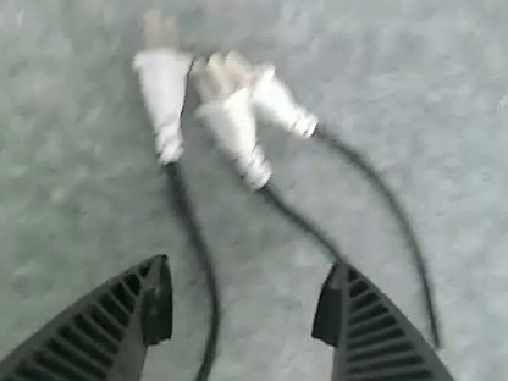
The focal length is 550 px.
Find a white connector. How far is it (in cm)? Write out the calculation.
Pixel: (226, 115)
Edges: (201, 69), (270, 175)
Span in the image = √((270 − 201)² + (175 − 69)²) = 126 px
Physical span ≈ 5.1 cm
Distance = focal length × physical span / span in the image = 550 × 5.1 / 126 = 22.3 cm
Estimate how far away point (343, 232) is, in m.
0.24
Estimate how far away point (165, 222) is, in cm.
20.6
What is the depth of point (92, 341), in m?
0.10
